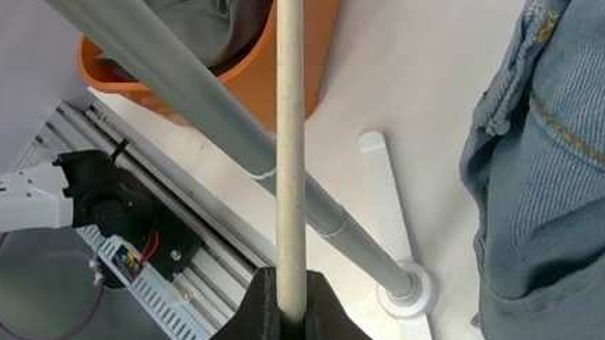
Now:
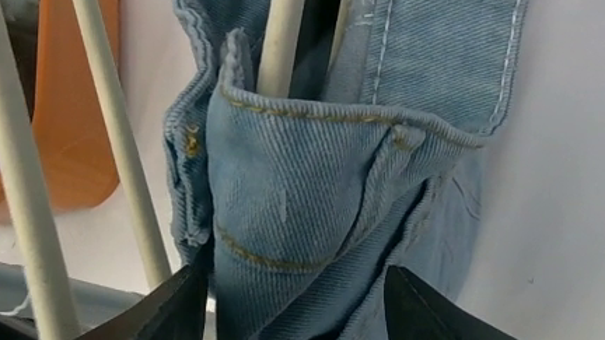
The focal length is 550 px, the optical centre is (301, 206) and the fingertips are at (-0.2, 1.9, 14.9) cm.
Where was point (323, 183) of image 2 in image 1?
out of view
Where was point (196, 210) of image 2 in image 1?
[512, 99]
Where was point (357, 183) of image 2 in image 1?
out of view
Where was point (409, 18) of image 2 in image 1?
out of view
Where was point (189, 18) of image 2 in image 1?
out of view
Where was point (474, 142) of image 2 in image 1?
out of view
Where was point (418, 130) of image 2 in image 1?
out of view
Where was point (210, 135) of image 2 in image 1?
[568, 24]
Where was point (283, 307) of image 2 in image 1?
[578, 205]
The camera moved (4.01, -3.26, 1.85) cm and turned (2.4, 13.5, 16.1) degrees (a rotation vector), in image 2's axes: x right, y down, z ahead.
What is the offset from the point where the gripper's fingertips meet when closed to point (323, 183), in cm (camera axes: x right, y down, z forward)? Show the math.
Same point in image 1: out of view, so can't triangulate
Depth by eye ~ 12.4 cm
Right of the camera = (x - centre x) * depth / focal length = (323 - 301) * 12.4 / 550 = 0.5 cm
Down from the camera = (y - centre y) * depth / focal length = (183 - 206) * 12.4 / 550 = -0.5 cm
Offset = (right, down, depth) - fingertips = (0.5, -0.5, 12.4) - (-0.2, 1.9, 14.9) = (0.7, -2.4, -2.5) cm
Between the fingers? no
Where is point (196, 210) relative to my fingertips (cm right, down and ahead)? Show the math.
Same point in image 1: (512, 99)
Lens distortion: small
Without the rotation = (512, 99) rotated by (-2.4, -13.5, -16.1) degrees = (342, 94)
Parallax in x = 342 - 196 = 146 px
Pixels from centre = 342 - 301 = 41 px
Depth = (focal length * move right - pixels from centre * move ahead) / parallax = (550 * 4.01 - 41 * 1.85) / 146 = (2205.5 - 75.85) / 146 = 2129.65 / 146 = 14.6 cm
Right of the camera = (x - centre x) * depth / focal length = (196 - 301) * 14.6 / 550 = -2.8 cm
Down from the camera = (y - centre y) * depth / focal length = (210 - 206) * 14.6 / 550 = 0.1 cm
Offset = (right, down, depth) - fingertips = (-2.8, 0.1, 14.6) - (-0.2, 1.9, 14.9) = (-2.6, -1.8, -0.3) cm
Between the fingers? maybe
